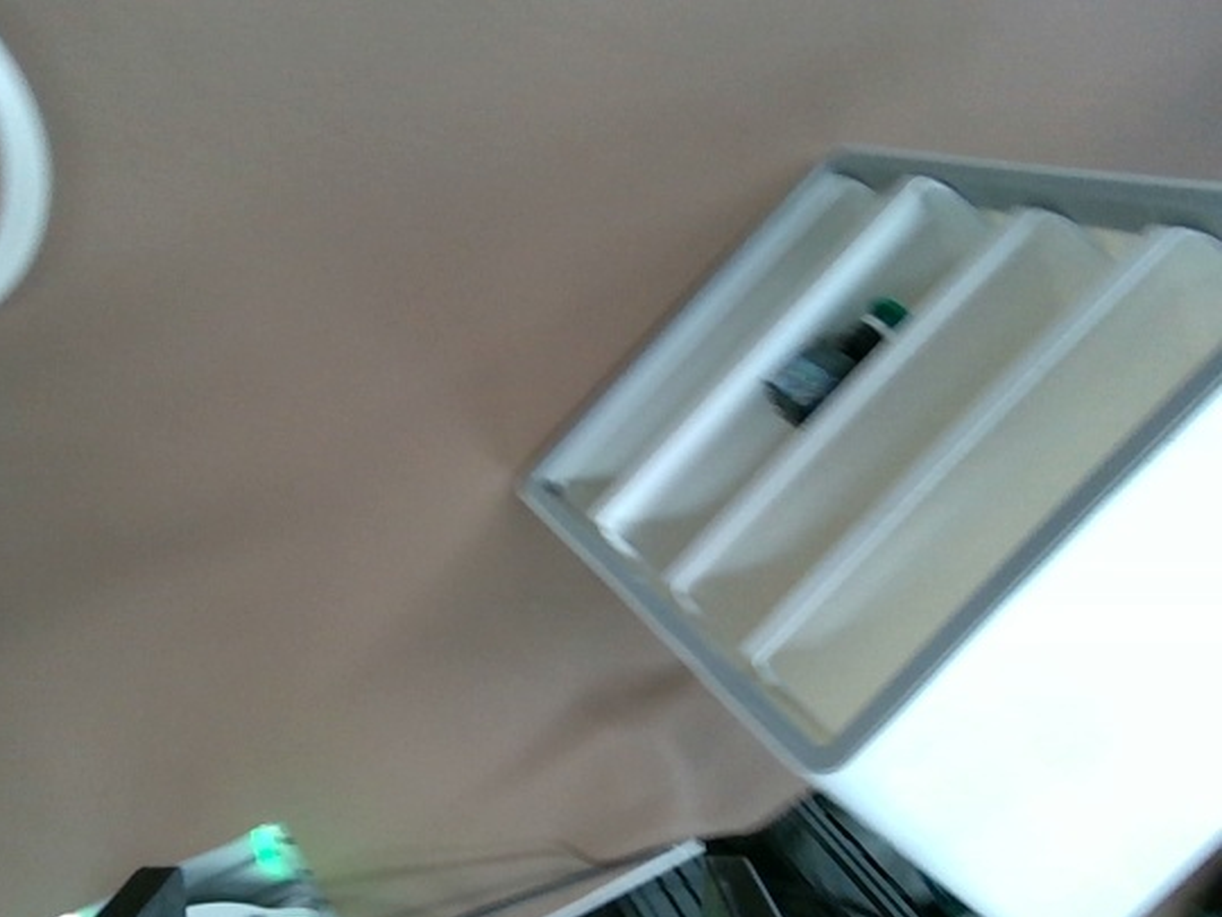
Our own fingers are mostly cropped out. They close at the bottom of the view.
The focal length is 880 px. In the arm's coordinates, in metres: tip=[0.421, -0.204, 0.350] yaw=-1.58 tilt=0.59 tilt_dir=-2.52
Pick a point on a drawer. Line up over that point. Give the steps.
Drawer: at (691, 451)
Going straight down, the gripper lands at: (226, 337)
Offset right in the picture ≈ 0.226 m
Offset up in the picture ≈ -0.069 m
Picture right, in the arm's axes = (cos(yaw), sin(yaw)) = (cos(-1.58), sin(-1.58)) = (-0.009, -1.000)
Picture up, in the arm's axes = (-sin(yaw), cos(yaw)) = (1.000, -0.009)
Move = offset right * picture right + offset up * picture up = 0.226 * (-0.009, -1.000) + (-0.069) * (1.000, -0.009) = (-0.071, -0.225) m
Target = tip + move = (0.421, -0.204) + (-0.071, -0.225) = (0.350, -0.429) m
Distance to move = sqrt((-0.071)^2 + (-0.225)^2) = 0.236 m
Lined up before the move (within 0.02 m)? 0.236 >= 0.02, so no
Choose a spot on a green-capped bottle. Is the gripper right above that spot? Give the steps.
Green-capped bottle: at (833, 365)
Going straight down, the gripper lands at: (226, 337)
Offset right in the picture ≈ 0.294 m
Offset up in the picture ≈ -0.022 m
Picture right, in the arm's axes = (cos(yaw), sin(yaw)) = (cos(-1.58), sin(-1.58)) = (-0.009, -1.000)
Picture up, in the arm's axes = (-sin(yaw), cos(yaw)) = (1.000, -0.009)
Move = offset right * picture right + offset up * picture up = 0.294 * (-0.009, -1.000) + (-0.022) * (1.000, -0.009) = (-0.025, -0.294) m
Target = tip + move = (0.421, -0.204) + (-0.025, -0.294) = (0.396, -0.498) m
Distance to move = sqrt((-0.025)^2 + (-0.294)^2) = 0.295 m
Lined up (within 0.02 m)? 0.295 >= 0.02, so no
